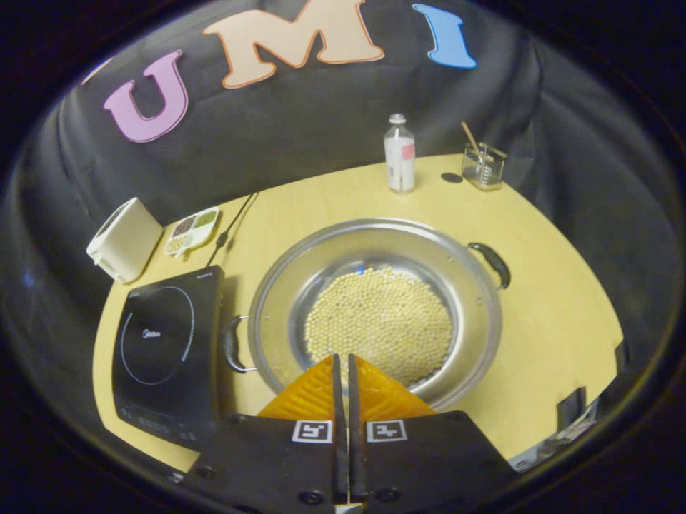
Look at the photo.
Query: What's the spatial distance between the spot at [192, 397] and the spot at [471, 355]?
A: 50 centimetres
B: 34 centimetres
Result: B: 34 centimetres
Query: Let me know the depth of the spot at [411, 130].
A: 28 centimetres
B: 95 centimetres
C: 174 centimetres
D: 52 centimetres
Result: D: 52 centimetres
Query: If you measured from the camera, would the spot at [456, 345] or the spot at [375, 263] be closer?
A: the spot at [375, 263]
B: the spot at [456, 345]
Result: B: the spot at [456, 345]
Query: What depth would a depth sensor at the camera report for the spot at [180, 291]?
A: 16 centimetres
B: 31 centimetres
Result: B: 31 centimetres
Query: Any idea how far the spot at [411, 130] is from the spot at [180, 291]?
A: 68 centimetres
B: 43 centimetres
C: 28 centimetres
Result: A: 68 centimetres
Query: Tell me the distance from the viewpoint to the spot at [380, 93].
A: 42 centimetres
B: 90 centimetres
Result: A: 42 centimetres
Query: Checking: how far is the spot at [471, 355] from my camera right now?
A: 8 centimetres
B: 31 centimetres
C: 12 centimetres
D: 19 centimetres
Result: D: 19 centimetres
